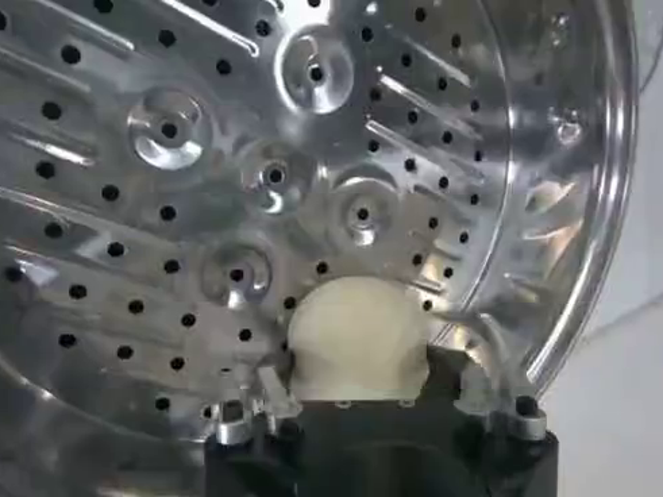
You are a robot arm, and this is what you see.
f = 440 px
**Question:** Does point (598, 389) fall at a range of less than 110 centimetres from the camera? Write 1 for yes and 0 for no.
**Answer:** 1

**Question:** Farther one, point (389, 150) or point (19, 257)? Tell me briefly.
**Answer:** Looks like point (389, 150).

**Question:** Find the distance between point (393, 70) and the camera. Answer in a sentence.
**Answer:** That's 22 centimetres.

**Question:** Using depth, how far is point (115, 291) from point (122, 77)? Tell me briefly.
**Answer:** approx 9 centimetres

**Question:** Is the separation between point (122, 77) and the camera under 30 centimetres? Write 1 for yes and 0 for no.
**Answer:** 1

